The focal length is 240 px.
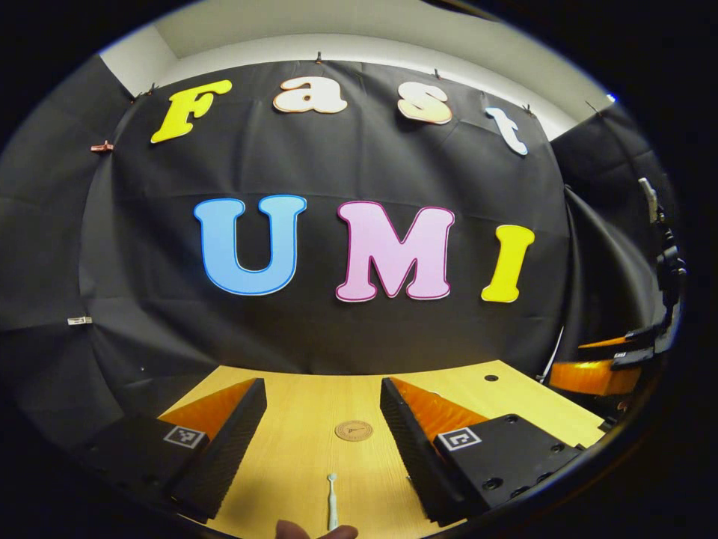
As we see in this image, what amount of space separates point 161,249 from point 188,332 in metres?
0.321

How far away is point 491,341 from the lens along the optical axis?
0.796 metres

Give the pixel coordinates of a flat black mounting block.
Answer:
(510, 450)

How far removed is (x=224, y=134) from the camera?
55.2 centimetres

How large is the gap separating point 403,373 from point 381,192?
0.679 metres

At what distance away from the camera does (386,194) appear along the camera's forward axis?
66.2cm

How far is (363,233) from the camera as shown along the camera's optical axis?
2.192ft

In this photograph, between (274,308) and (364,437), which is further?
(274,308)

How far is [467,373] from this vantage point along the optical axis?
29.18 inches

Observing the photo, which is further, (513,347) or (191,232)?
(513,347)

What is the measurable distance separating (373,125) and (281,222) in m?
0.450

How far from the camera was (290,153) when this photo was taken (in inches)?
23.65

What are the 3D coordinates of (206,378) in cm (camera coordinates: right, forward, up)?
(-47.6, 57.8, -40.0)

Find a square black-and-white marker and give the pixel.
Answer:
[184,436]

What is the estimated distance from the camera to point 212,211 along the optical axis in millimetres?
573

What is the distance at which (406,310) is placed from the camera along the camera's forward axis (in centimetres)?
72.9

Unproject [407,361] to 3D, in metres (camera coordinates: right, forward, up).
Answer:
(0.182, 0.778, -0.362)

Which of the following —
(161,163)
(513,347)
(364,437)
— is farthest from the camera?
(513,347)

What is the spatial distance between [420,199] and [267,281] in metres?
0.525
